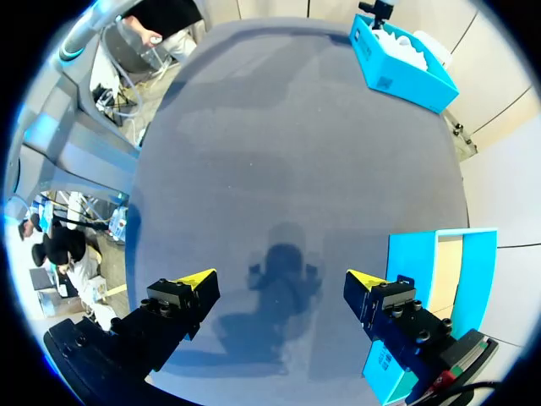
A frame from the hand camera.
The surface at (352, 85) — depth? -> 38.6 cm
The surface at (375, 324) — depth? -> 6.0 cm
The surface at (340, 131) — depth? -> 36.2 cm
